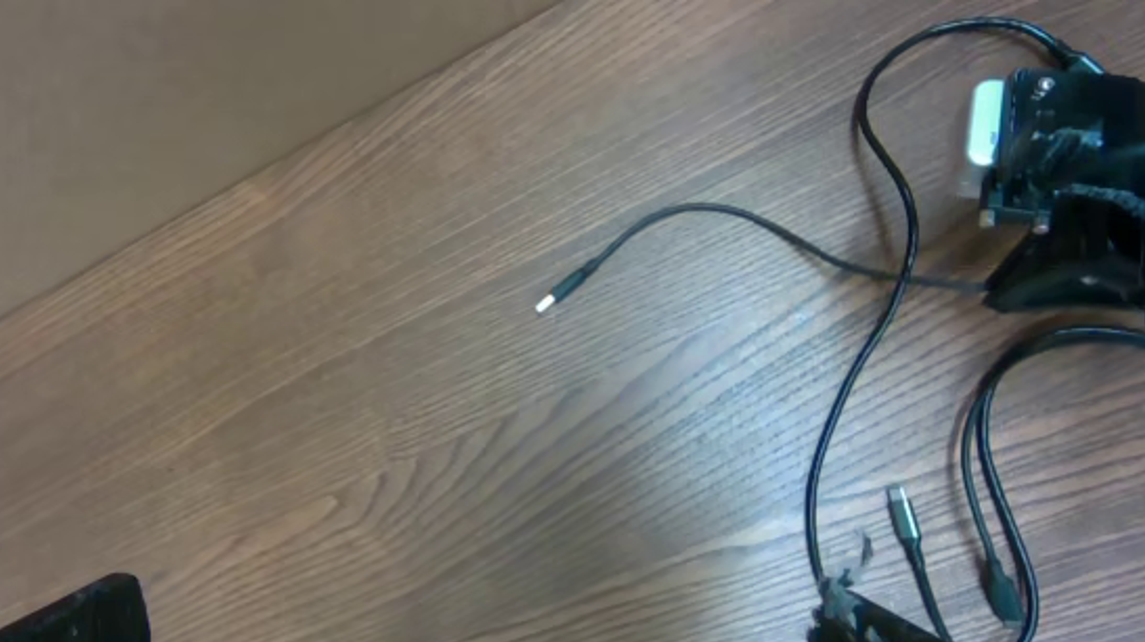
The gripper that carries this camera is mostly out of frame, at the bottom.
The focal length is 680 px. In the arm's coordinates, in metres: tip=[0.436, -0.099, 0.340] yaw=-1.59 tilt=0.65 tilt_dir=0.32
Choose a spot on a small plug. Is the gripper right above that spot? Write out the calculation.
Small plug: at (1003, 597)
Going straight down, the gripper lands at: (618, 514)
Offset right in the image ≈ 0.207 m
Offset up in the image ≈ -0.039 m
Image right, in the arm's axes = (cos(yaw), sin(yaw)) = (cos(-1.59), sin(-1.59)) = (-0.019, -1.000)
Image up, in the arm's axes = (-sin(yaw), cos(yaw)) = (1.000, -0.019)
Move = offset right * image right + offset up * image up = 0.207 * (-0.019, -1.000) + (-0.039) * (1.000, -0.019) = (-0.043, -0.206) m
New position = tip + move = (0.436, -0.099) + (-0.043, -0.206) = (0.393, -0.305) m
Length of the move = sqrt((-0.043)^2 + (-0.206)^2) = 0.210 m
Lined up (within 0.02 m)? 0.210 >= 0.02, so no
